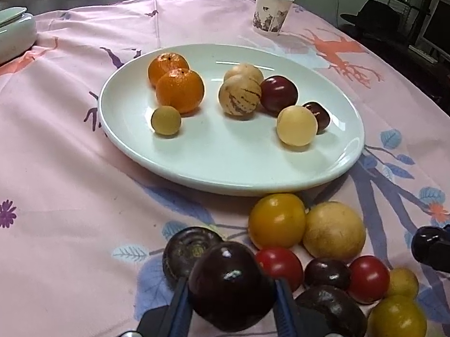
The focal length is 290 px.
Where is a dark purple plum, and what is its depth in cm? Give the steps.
Location: (229, 303)
Edge pixels: (201, 254), (257, 322)
Size in pixels = √((257 − 201)² + (322 − 254)²) = 88 px
Real size ≈ 3.4 cm
Distance = focal length × real size ÷ size in pixels = 290 × 3.4 ÷ 88 = 11.2 cm
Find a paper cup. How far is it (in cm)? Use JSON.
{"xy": [272, 12], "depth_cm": 44.1}
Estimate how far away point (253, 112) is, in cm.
29.0
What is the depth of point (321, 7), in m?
1.104
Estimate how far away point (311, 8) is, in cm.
109.7
